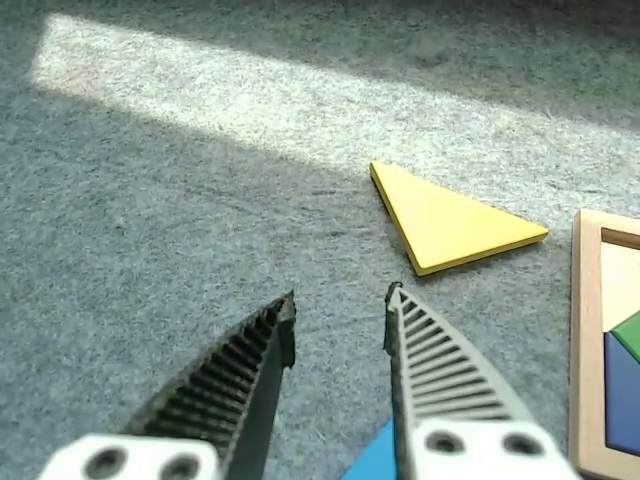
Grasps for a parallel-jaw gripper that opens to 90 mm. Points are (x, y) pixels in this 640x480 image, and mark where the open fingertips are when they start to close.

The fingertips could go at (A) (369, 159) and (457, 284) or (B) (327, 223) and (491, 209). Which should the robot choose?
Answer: A

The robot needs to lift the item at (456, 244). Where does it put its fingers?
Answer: [[382, 242], [553, 227]]

